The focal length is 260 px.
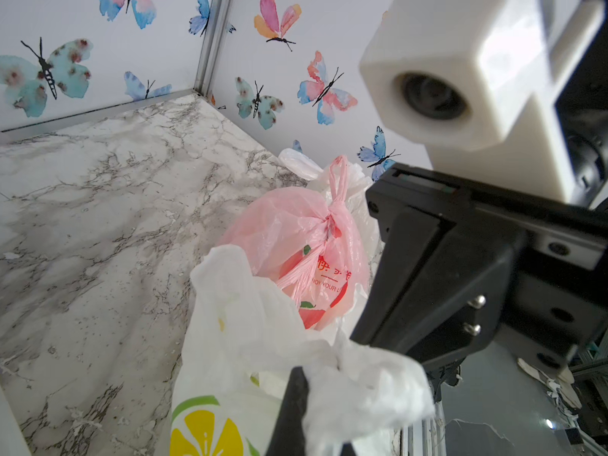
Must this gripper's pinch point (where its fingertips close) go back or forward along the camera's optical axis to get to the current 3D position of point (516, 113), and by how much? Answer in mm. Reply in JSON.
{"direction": "back", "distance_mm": 29}

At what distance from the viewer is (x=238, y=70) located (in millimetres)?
692

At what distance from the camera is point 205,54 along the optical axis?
2.181 feet

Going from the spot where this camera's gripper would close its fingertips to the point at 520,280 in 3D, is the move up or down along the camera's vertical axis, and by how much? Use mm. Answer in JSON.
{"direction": "up", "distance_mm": 33}

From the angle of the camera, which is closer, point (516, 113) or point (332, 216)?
point (516, 113)

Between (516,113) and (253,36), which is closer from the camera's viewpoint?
(516,113)

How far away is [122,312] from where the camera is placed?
30.8 centimetres

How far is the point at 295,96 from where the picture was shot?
2.227 feet

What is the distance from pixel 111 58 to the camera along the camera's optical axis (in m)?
0.467

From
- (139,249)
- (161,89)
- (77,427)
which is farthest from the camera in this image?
(161,89)

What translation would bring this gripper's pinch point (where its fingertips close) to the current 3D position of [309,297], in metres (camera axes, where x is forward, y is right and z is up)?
(0.273, 0.008, -0.042)

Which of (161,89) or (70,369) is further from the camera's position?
(161,89)

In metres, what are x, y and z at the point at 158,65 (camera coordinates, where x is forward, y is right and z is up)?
(0.566, -0.320, 0.334)

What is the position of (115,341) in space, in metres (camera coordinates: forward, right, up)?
(0.288, -0.215, -0.121)

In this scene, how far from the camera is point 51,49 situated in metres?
0.380

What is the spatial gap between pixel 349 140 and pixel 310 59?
20.4 centimetres

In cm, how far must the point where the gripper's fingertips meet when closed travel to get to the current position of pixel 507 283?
8.3

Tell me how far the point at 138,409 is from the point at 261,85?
689mm

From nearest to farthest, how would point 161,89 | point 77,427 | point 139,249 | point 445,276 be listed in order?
point 445,276 → point 77,427 → point 139,249 → point 161,89

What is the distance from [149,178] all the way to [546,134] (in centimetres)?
50.5

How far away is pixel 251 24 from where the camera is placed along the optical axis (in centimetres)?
62.8

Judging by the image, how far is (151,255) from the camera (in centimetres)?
36.8

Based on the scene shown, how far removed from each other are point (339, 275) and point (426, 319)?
29.3 centimetres

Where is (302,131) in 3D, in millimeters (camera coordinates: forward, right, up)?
(718, -3, 252)

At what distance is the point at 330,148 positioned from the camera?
715 mm

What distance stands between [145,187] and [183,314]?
0.722 feet

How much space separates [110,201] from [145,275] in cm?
12.9
